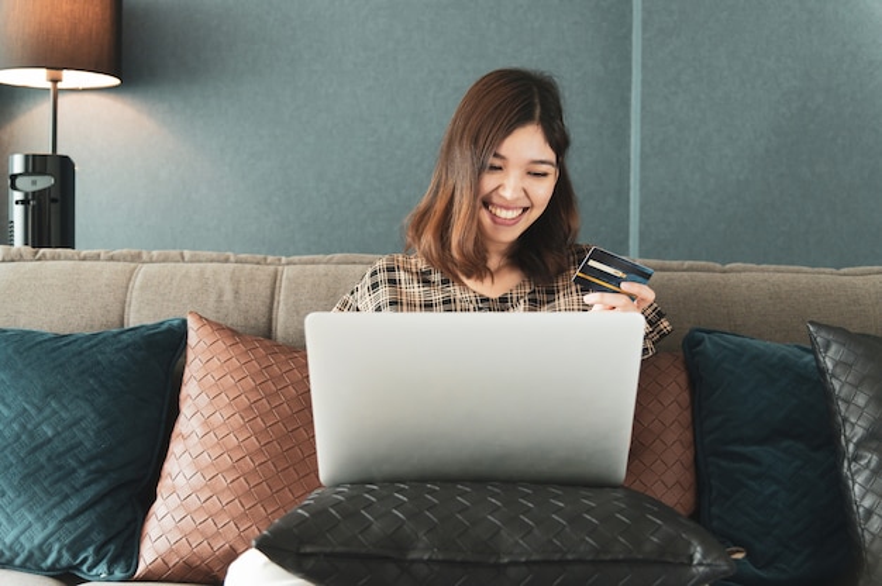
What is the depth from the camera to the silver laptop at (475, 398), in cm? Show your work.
Opposite edges: (311, 400), (637, 396)
Actual span across the line of sight ≈ 35.1 cm
Apparent span = √((637 − 311)² + (400 − 396)²) = 326 px
Focal length ≈ 980 px
Depth = focal length × actual span / apparent span = 980 × 35.1 / 326 = 105.5 cm
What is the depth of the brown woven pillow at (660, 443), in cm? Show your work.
Opposite edges: (676, 352), (661, 502)
Actual span across the line of sight ≈ 24.3 cm
Apparent span = √((676 − 661)² + (502 − 352)²) = 151 px
Depth = focal length × actual span / apparent span = 980 × 24.3 / 151 = 157.7 cm
